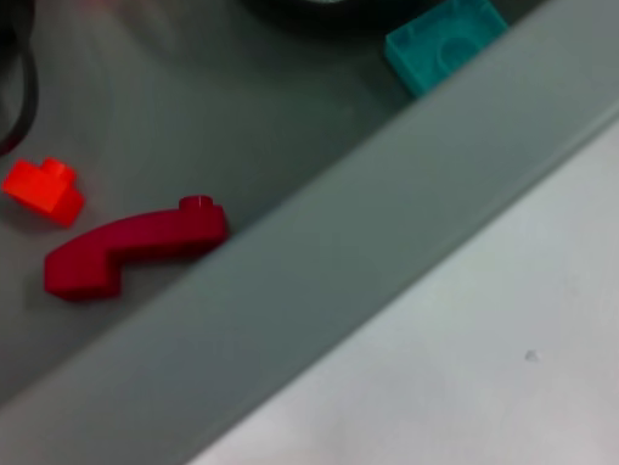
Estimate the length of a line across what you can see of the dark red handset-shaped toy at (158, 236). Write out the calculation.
Real size ≈ 5.0 cm
Opposite edges: (46, 291), (221, 206)
Size in pixels = √((221 − 46)² + (291 − 206)²) = 195 px
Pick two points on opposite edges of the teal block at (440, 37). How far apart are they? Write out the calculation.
Real size ≈ 3.5 cm
Opposite edges: (397, 71), (489, 1)
Size in pixels = √((489 − 397)² + (71 − 1)²) = 116 px
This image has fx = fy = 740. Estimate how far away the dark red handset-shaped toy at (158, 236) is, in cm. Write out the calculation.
Depth = focal length × real size / size in pixels = 740 × 5.0 / 195 = 19.0 cm
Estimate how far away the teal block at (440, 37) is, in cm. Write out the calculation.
Depth = focal length × real size / size in pixels = 740 × 3.5 / 116 = 22.3 cm
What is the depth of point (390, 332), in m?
0.206
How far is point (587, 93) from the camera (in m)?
0.057
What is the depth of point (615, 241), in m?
0.213
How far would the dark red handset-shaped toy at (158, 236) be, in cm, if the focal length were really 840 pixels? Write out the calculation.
Depth = focal length × real size / size in pixels = 840 × 5.0 / 195 = 21.5 cm
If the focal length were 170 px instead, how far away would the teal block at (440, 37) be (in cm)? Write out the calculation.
Depth = focal length × real size / size in pixels = 170 × 3.5 / 116 = 5.1 cm
